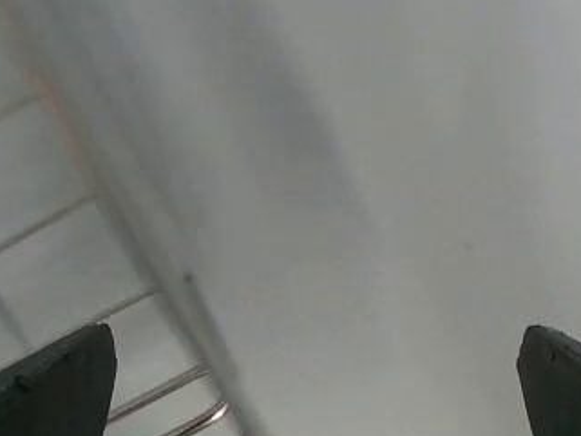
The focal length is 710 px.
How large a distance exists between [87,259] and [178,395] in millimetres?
54

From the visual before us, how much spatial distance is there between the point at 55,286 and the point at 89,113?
0.057m

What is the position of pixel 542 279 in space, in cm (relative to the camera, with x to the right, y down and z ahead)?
(8.5, 2.0, 23.7)

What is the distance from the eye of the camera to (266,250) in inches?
9.14

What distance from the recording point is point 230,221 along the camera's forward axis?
23.0 cm

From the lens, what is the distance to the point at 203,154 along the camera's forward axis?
22.7 centimetres

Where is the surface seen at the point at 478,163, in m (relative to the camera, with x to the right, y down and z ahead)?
(0.061, -0.018, 0.230)

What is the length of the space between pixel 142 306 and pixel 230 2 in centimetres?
10.0

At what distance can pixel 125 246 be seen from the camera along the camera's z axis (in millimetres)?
231

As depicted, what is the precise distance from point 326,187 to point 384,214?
21mm

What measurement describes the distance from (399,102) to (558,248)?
7.3 centimetres

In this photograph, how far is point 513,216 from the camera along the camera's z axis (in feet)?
0.764

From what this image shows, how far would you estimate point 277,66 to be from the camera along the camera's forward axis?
223mm

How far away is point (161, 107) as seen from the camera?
22.4 centimetres

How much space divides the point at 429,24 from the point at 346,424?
135 millimetres

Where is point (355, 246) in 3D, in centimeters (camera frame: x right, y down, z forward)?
(2.1, 0.9, 23.3)

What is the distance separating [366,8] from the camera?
0.221m

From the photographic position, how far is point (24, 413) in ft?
0.357
